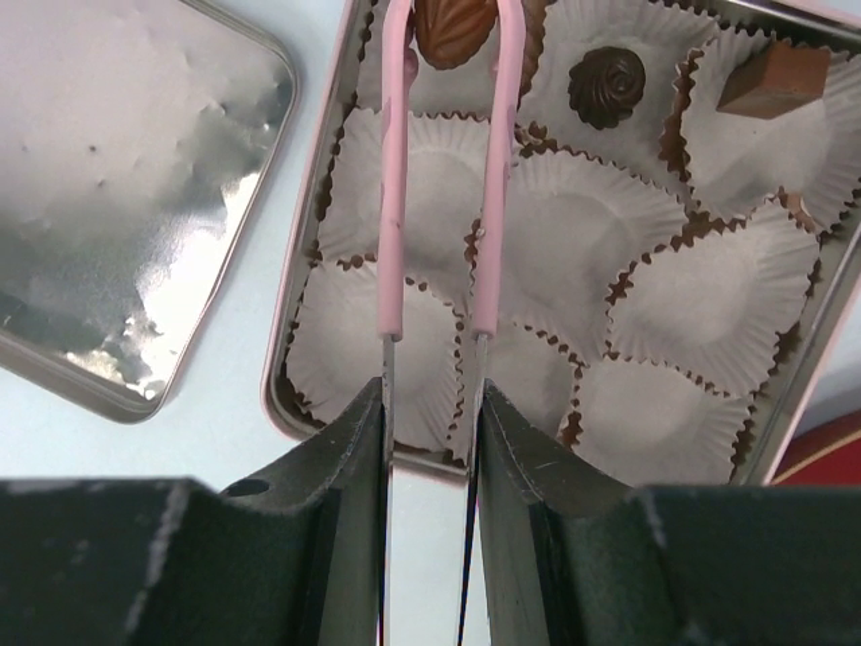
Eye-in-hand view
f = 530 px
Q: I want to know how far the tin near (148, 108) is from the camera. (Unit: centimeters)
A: 21.9
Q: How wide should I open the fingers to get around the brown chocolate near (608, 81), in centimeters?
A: 2.6
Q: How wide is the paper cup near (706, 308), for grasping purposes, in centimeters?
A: 5.8
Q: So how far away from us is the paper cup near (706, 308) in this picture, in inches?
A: 8.4
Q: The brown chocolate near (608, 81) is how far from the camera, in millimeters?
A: 191
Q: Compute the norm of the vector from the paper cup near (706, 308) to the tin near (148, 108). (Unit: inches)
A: 9.7
